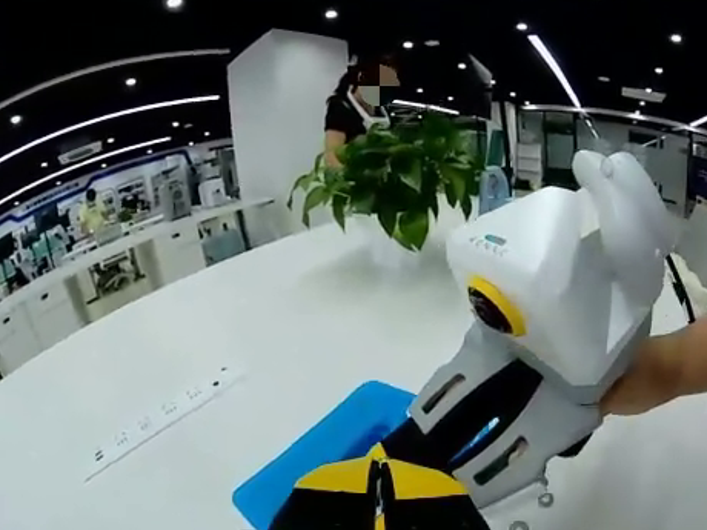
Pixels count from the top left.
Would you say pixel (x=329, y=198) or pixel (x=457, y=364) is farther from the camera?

pixel (x=329, y=198)

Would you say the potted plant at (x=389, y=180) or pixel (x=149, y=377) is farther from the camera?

potted plant at (x=389, y=180)

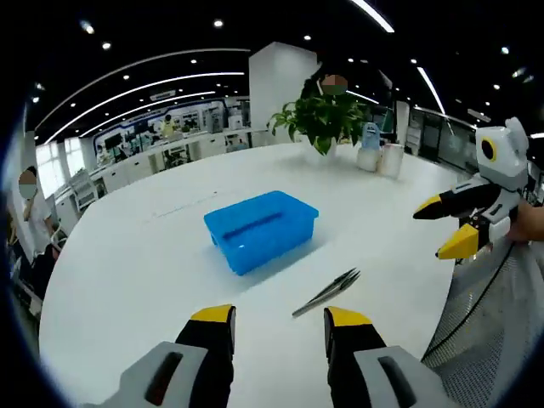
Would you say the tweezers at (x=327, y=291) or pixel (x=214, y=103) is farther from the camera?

pixel (x=214, y=103)

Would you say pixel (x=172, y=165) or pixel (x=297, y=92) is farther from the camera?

pixel (x=172, y=165)

